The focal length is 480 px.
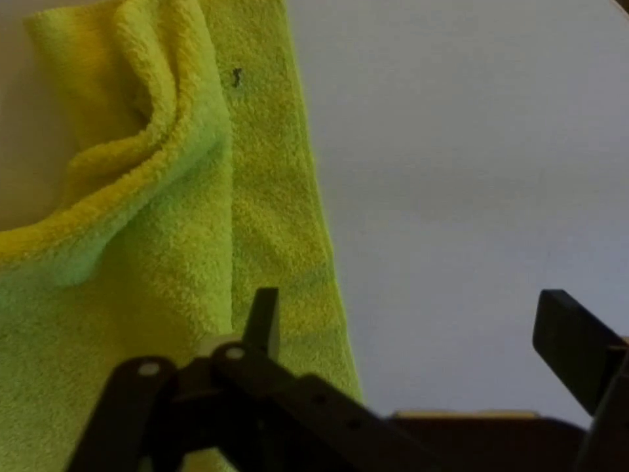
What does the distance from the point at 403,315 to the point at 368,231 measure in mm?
71

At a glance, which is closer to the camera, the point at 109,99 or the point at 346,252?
the point at 109,99

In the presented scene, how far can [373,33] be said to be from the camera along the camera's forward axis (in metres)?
0.270

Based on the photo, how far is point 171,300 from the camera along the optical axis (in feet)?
0.860

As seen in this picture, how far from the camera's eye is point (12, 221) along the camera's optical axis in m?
0.260

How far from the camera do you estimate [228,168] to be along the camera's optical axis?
26.8cm

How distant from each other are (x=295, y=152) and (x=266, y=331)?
6.65 inches

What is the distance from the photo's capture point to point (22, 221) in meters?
0.261

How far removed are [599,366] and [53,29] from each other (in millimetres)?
258

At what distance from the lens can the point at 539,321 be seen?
15.8 cm

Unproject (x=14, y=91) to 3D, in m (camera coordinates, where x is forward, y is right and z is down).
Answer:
(0.241, -0.149, -0.072)

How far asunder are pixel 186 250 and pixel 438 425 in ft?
0.624

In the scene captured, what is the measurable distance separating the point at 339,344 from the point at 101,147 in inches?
7.54

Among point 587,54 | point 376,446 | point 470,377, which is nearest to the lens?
point 376,446

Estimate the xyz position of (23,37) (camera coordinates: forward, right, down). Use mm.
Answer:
(236, -141, -97)

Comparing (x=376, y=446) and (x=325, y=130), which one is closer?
(x=376, y=446)

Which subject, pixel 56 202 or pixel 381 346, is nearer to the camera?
pixel 56 202

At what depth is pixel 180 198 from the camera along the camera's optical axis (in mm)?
254

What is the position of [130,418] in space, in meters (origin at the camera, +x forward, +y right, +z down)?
(0.092, -0.035, 0.035)

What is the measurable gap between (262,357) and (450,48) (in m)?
0.236

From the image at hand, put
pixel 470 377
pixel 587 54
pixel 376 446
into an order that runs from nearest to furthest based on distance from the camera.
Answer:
pixel 376 446
pixel 587 54
pixel 470 377

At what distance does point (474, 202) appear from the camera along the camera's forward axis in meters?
0.316

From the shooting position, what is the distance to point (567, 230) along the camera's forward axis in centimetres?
34.3
